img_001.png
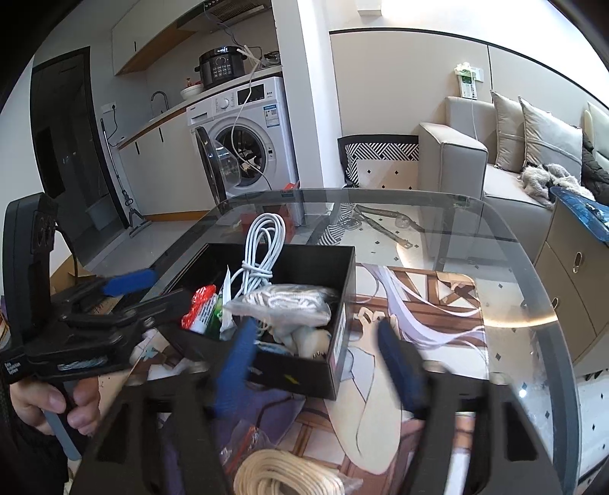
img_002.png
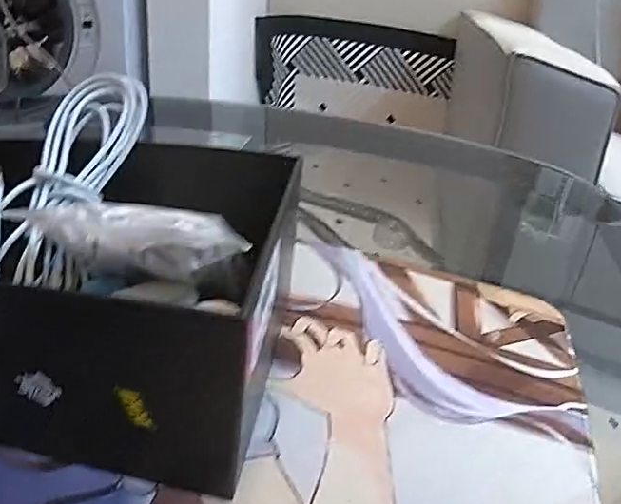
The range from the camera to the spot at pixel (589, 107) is 80.4 cm.
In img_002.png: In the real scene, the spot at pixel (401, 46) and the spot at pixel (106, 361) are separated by 155.1 cm, point to point.
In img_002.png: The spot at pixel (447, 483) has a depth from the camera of 19.7 cm.
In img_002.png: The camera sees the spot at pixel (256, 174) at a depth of 24.4 cm.
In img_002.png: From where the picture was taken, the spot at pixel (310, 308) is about 27.7 cm away.
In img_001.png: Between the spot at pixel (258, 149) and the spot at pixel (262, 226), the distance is 102.1 cm.
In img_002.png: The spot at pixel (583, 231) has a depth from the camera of 48.8 cm.
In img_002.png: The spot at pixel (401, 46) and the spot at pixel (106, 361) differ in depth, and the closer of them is the spot at pixel (106, 361).
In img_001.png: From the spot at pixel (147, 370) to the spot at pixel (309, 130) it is 109.0 cm.
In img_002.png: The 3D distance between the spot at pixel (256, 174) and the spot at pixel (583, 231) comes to 36.3 cm.
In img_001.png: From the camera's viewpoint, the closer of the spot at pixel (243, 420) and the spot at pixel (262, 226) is the spot at pixel (243, 420).
